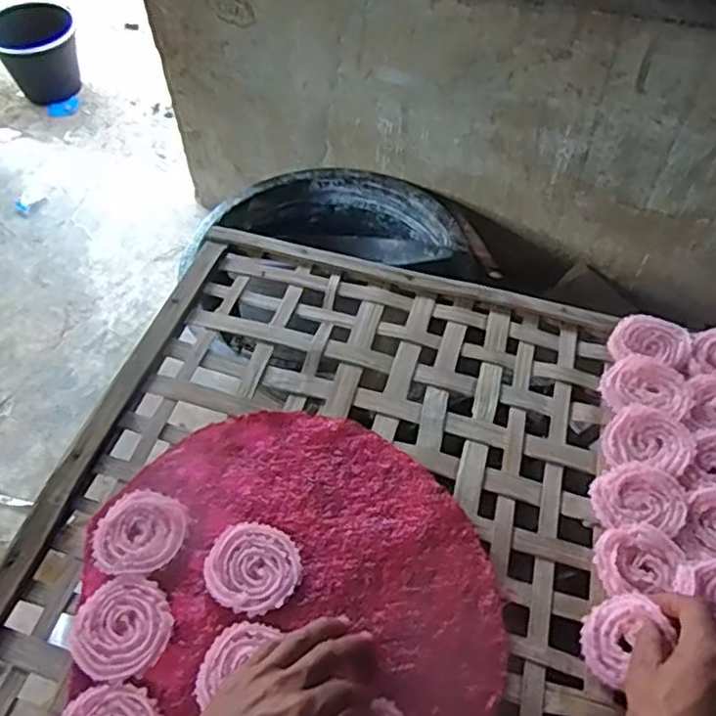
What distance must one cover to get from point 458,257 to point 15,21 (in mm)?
1891

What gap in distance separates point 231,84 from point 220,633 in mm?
1428

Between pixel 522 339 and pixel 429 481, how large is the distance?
0.616ft

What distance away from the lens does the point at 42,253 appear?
2008 mm

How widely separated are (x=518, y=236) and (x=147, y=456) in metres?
1.304

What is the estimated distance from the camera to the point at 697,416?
23.99 inches

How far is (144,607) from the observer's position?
525mm

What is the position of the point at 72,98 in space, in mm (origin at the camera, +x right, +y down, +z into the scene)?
(-1023, -931, 2393)

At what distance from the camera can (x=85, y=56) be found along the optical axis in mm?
2373

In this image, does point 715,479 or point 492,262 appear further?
point 492,262

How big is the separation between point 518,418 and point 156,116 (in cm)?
200.5

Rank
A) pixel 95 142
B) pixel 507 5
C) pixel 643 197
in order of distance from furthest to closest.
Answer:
pixel 95 142
pixel 643 197
pixel 507 5

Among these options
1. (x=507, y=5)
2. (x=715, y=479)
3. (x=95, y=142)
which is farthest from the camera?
(x=95, y=142)

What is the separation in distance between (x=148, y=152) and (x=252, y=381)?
1.747 metres

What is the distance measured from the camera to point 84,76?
240.8 centimetres

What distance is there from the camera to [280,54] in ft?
4.956

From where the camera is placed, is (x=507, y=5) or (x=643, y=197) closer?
(x=507, y=5)

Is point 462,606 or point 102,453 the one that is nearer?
point 462,606

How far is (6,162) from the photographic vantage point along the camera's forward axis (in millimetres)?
2153

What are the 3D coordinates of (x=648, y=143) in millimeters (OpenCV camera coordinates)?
(619, -458, 1425)

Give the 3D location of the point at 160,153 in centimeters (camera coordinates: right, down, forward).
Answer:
(-63.5, -66.0, 215.1)

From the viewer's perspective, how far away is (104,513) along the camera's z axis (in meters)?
0.570

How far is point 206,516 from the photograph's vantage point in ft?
1.890
